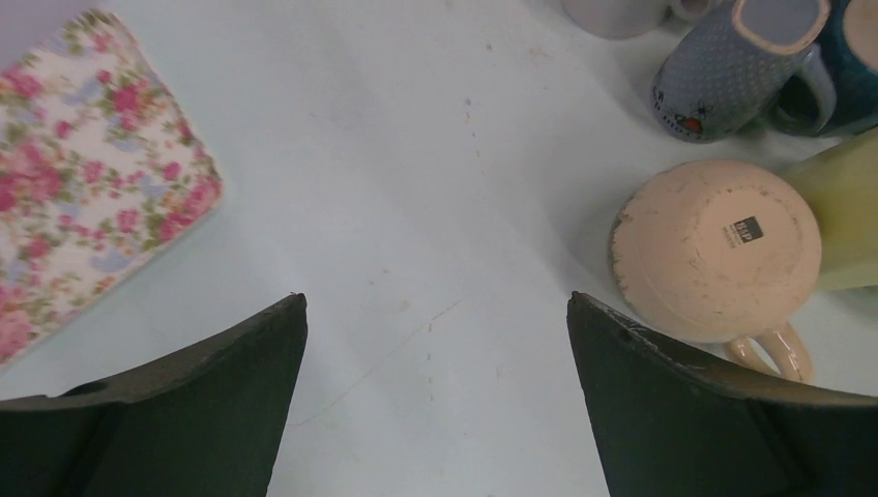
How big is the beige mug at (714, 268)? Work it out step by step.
True size ~ 9.4 cm
Edge pixels: (709, 343), (722, 161)
Apparent size = sqrt((722 - 709)**2 + (343 - 161)**2) = 182 px
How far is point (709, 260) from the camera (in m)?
0.210
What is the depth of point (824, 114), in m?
0.257
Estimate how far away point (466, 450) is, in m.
0.290
